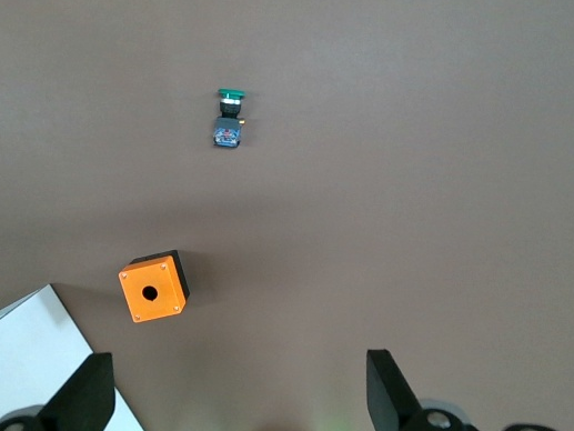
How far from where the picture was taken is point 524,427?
0.10 metres

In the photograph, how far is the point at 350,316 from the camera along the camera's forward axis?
0.68m

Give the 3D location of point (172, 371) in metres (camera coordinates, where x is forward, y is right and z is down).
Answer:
(0.696, -0.186, 0.253)

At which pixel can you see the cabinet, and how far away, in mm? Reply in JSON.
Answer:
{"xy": [0, 379], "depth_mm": 485}

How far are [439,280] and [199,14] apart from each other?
1.722 feet

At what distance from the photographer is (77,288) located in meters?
0.66

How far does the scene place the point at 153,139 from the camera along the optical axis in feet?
2.02

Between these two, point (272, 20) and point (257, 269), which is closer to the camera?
point (272, 20)

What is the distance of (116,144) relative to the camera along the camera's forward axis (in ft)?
2.02

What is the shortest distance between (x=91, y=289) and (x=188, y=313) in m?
0.16

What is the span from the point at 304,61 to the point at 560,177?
40.8 centimetres

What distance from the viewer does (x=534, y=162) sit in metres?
0.63

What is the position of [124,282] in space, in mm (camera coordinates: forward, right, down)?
(597, -228, 94)

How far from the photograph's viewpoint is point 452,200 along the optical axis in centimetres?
64.3

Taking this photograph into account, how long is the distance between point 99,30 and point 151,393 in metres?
0.57

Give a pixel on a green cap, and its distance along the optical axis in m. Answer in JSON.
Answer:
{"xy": [230, 117], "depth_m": 0.595}

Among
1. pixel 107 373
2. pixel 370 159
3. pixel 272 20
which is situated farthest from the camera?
pixel 370 159

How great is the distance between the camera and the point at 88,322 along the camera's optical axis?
2.215 feet

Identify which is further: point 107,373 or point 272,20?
point 272,20
